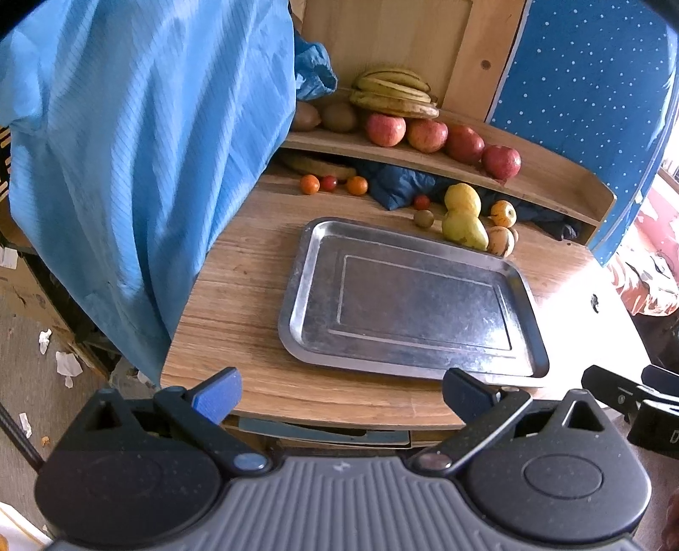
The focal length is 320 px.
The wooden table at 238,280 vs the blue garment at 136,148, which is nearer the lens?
The blue garment.
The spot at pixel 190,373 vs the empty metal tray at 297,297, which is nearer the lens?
The spot at pixel 190,373.
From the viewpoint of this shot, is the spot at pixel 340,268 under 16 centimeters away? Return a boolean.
False
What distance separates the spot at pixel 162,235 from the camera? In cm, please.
29.9 centimeters.
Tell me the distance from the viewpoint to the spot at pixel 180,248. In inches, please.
12.3 inches.
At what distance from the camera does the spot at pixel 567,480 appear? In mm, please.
41 millimeters.
